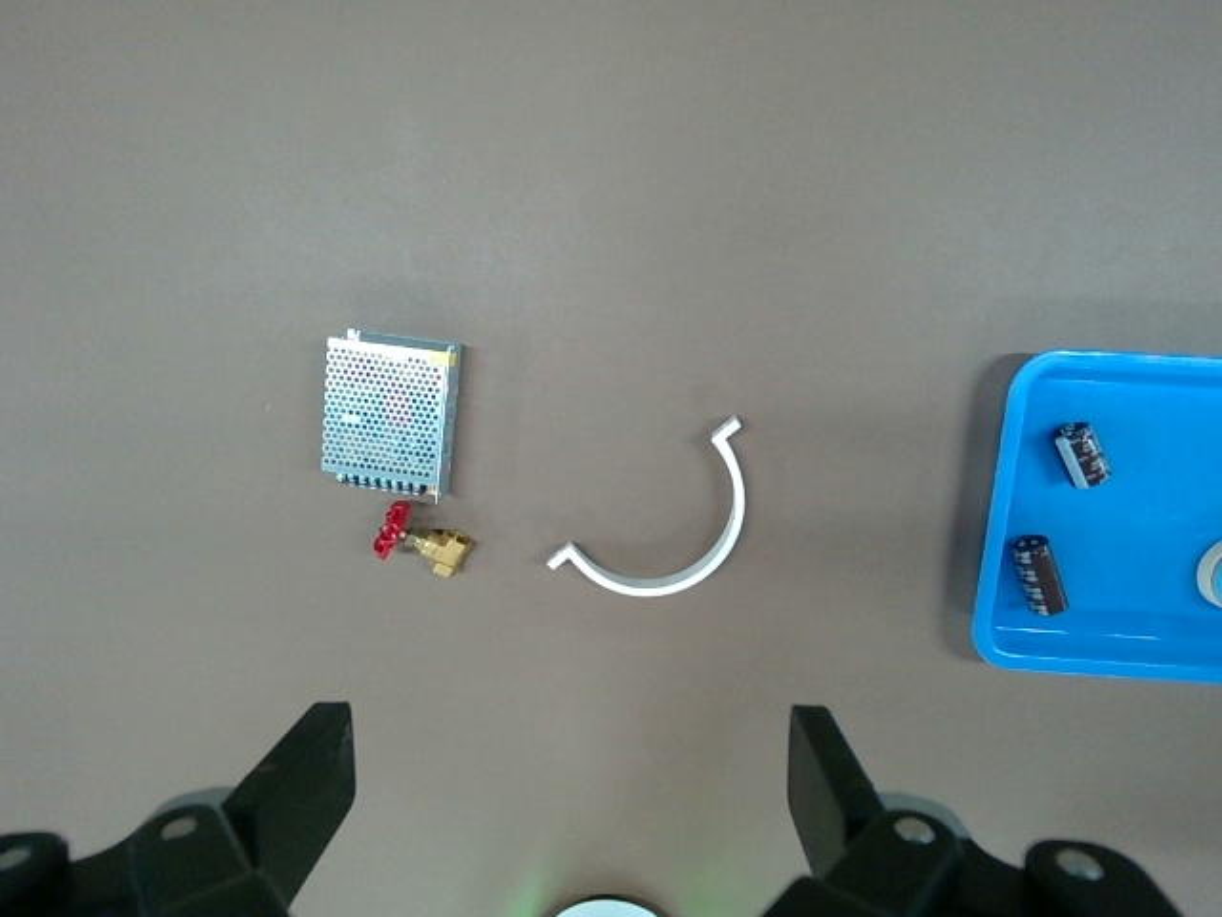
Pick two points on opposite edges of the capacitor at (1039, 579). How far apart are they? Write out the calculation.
Physical size ≈ 6.8 cm
Opposite edges: (1025, 535), (1051, 613)
Size in pixels = sqrt((1051 - 1025)^2 + (613 - 535)^2) = 82 px
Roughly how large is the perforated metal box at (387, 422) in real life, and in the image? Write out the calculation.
Physical size ≈ 12.4 cm
Opposite edges: (381, 489), (395, 337)
Size in pixels = sqrt((395 - 381)^2 + (489 - 337)^2) = 153 px
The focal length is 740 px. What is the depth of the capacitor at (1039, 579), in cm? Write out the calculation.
Distance from the camera = focal length * physical size / size in pixels = 740 * 6.8 / 82 = 61.4 cm
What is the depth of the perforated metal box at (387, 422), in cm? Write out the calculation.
Distance from the camera = focal length * physical size / size in pixels = 740 * 12.4 / 153 = 60.0 cm
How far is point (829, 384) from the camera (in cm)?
60.6
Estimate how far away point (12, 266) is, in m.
0.622
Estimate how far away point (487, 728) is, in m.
0.682
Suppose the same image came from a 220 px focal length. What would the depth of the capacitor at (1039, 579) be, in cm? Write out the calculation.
Distance from the camera = focal length * physical size / size in pixels = 220 * 6.8 / 82 = 18.2 cm
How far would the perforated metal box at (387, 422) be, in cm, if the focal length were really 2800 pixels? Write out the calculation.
Distance from the camera = focal length * physical size / size in pixels = 2800 * 12.4 / 153 = 226.9 cm
